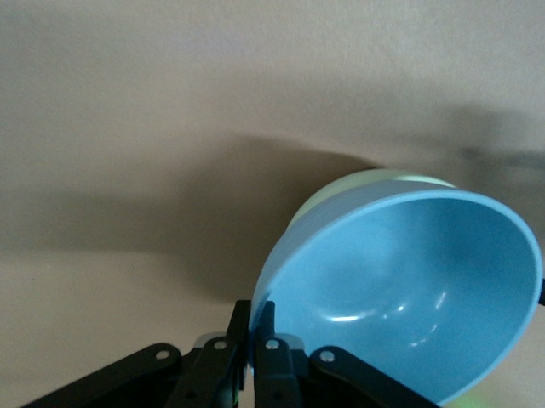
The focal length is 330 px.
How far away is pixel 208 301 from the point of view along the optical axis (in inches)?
10.08

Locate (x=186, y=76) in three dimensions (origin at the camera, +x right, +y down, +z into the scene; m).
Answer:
(-0.049, -0.072, 0.181)

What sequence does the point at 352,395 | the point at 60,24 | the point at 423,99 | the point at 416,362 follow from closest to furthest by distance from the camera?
the point at 352,395 → the point at 60,24 → the point at 416,362 → the point at 423,99

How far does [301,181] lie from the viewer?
0.223 meters

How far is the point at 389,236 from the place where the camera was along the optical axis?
0.625 ft

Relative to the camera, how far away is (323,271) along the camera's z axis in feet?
0.632

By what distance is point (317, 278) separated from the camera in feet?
0.631

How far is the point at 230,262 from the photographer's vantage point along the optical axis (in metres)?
0.243

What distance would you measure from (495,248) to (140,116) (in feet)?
0.647

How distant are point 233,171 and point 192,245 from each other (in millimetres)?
62

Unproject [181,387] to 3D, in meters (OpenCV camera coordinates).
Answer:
(-0.025, 0.049, 0.089)

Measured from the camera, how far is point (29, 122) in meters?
0.177

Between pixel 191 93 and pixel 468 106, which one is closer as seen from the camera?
pixel 191 93

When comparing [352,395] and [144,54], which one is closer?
[352,395]

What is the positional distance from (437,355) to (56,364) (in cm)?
27.7

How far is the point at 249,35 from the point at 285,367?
162 millimetres

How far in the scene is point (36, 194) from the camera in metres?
0.196

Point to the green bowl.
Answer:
(375, 180)
